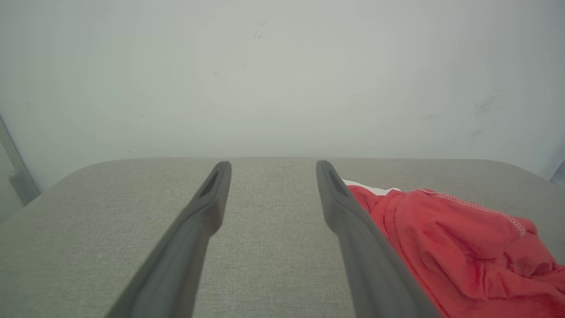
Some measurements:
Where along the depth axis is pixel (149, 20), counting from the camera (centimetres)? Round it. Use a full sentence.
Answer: Pixel (149, 20) has a depth from the camera of 49 cm.
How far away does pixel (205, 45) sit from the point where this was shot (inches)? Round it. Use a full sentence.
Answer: Relative to the camera, pixel (205, 45) sits at a depth of 21 in.
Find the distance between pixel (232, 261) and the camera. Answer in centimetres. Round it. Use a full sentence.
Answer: Pixel (232, 261) lies at roughly 25 cm from the camera.
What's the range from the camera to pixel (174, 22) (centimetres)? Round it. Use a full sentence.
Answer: Pixel (174, 22) appears at a camera distance of 49 cm.
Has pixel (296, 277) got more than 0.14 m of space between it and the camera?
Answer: yep
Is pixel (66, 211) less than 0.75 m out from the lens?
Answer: yep
